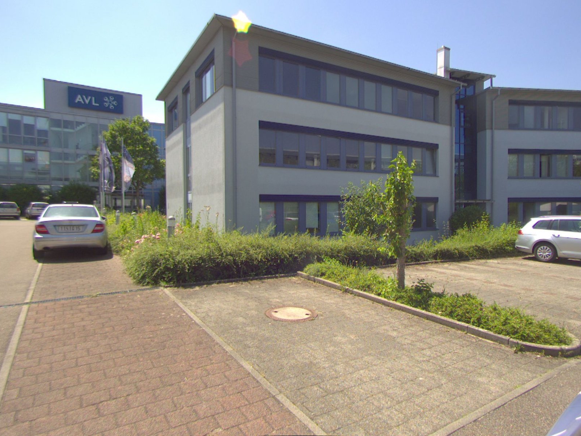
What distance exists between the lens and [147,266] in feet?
22.2

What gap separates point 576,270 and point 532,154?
1809 centimetres

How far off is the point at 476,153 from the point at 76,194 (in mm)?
38281

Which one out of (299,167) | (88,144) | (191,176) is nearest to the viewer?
(299,167)

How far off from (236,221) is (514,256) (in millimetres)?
10554

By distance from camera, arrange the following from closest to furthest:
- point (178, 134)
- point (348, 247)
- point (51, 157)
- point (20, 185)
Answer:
point (348, 247) → point (178, 134) → point (20, 185) → point (51, 157)

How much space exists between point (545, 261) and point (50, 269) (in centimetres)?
1360

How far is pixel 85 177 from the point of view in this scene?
145ft

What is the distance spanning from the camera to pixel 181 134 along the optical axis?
22.4 meters

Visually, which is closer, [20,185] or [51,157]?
[20,185]

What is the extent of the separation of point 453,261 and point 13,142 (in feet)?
150

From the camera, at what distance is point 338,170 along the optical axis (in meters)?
18.3

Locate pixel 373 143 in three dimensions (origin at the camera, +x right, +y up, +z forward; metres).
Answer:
(4.58, 3.94, 19.68)

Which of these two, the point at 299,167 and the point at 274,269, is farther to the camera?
the point at 299,167

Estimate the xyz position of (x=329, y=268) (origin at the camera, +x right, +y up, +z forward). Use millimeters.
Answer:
(813, -987, 7355)

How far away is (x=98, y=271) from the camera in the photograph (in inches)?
310

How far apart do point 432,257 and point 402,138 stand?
11446 millimetres

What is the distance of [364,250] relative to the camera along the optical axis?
9318mm

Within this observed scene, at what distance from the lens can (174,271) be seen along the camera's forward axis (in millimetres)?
6670

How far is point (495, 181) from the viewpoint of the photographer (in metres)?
23.5

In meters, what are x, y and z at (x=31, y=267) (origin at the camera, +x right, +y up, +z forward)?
(-5.92, -1.09, 8.44)

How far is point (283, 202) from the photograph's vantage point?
17.0 meters

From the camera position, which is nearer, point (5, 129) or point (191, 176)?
point (191, 176)
